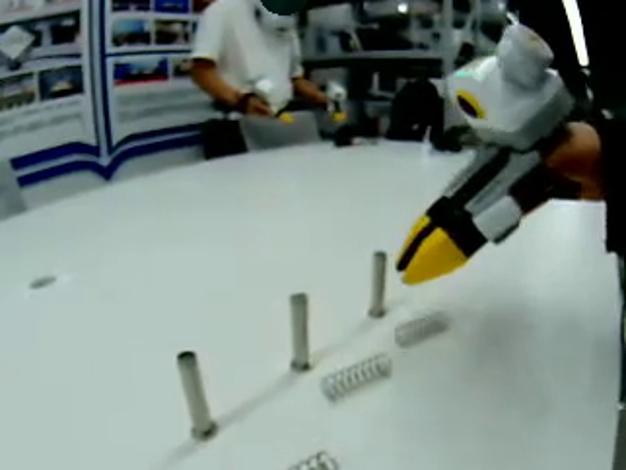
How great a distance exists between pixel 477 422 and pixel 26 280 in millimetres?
553

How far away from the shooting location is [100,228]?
0.664 meters

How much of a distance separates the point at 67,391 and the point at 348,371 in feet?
0.707

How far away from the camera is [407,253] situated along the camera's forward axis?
1.014 ft

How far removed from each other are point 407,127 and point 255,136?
3.856 feet

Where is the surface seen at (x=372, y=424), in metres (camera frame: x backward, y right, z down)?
(-0.234, 0.037, 0.116)

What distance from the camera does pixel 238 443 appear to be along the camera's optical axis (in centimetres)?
22.0

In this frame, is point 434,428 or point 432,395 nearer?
point 434,428

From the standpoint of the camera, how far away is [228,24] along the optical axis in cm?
144.0

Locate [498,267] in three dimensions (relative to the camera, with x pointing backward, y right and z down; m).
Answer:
(-0.465, 0.225, 0.033)

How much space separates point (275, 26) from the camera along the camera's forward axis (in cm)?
151.6

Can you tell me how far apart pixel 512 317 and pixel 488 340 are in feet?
0.178

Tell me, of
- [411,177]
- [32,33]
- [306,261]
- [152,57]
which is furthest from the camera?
[152,57]

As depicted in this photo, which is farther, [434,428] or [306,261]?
[306,261]

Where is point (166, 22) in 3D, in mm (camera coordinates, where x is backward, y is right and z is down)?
(-2221, -892, -1361)

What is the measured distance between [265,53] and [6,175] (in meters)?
1.036

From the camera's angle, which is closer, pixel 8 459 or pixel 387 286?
pixel 8 459

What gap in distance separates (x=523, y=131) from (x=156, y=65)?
8.200 ft

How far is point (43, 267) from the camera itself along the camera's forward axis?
1.642 feet

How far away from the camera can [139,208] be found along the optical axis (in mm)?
776

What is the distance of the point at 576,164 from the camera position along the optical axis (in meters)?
0.245

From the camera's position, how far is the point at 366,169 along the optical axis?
3.510 feet

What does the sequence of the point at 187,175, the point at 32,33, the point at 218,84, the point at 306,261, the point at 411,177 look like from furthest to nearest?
the point at 32,33
the point at 218,84
the point at 187,175
the point at 411,177
the point at 306,261
